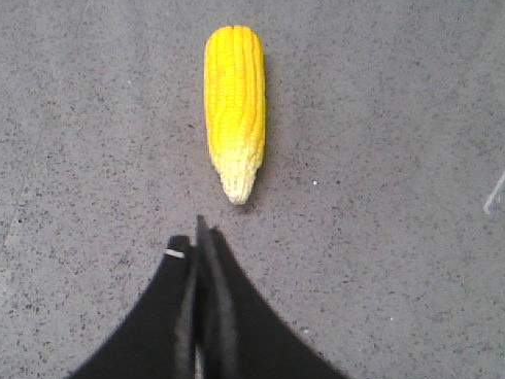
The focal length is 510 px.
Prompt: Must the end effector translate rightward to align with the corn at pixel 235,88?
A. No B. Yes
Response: B. Yes

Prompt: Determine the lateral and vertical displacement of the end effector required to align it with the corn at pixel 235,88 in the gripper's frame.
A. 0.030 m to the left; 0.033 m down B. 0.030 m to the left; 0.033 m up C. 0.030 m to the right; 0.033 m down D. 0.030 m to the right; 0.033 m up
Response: C. 0.030 m to the right; 0.033 m down

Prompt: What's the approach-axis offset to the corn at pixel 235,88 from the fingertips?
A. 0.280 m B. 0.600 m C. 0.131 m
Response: A. 0.280 m

